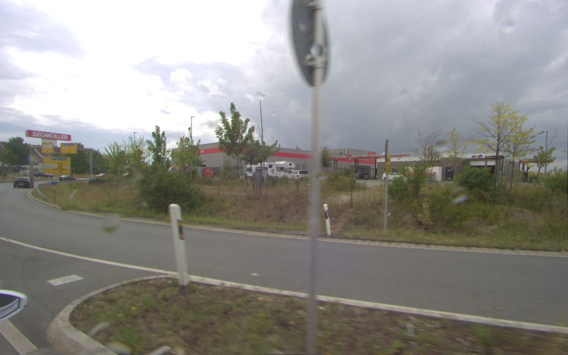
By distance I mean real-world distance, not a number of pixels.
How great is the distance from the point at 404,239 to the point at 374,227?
3.05 meters

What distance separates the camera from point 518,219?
9471mm

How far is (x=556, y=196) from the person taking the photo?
1218cm

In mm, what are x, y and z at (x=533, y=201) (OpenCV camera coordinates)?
(10441, 752, 12164)

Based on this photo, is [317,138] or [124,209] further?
[124,209]

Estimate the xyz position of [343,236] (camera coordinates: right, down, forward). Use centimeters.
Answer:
(198, 172, 968)

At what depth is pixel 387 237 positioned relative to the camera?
9511 mm

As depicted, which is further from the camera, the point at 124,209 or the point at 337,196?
the point at 124,209

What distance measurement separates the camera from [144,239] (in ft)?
29.0

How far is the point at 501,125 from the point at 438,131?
724 centimetres

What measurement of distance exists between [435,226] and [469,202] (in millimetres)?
2248

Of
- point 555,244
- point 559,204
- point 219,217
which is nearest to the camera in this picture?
point 555,244

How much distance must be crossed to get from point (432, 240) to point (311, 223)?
5577mm

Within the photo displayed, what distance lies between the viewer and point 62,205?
2001 cm

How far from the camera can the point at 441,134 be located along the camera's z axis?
2049 cm

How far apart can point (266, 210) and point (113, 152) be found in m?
27.5

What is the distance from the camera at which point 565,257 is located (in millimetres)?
6849

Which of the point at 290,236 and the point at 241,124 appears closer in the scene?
the point at 290,236

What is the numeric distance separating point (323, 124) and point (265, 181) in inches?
793

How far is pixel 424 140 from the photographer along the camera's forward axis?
20.8m

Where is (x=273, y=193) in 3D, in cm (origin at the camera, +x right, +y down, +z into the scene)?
(-62, 63, 1728)

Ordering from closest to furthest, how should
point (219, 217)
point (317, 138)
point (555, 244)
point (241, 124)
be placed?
1. point (317, 138)
2. point (555, 244)
3. point (219, 217)
4. point (241, 124)

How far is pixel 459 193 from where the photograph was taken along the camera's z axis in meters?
12.7
